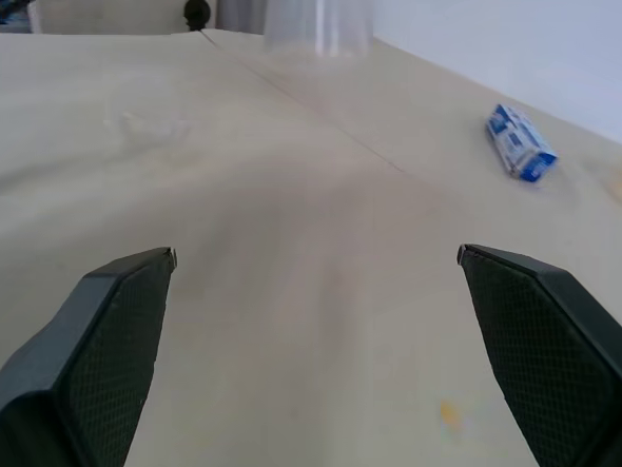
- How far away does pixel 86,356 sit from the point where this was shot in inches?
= 2.3
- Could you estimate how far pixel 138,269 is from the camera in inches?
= 3.1
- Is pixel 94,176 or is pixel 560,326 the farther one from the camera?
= pixel 94,176
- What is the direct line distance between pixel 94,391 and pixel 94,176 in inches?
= 11.6
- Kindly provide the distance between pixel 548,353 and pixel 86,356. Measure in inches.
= 2.9
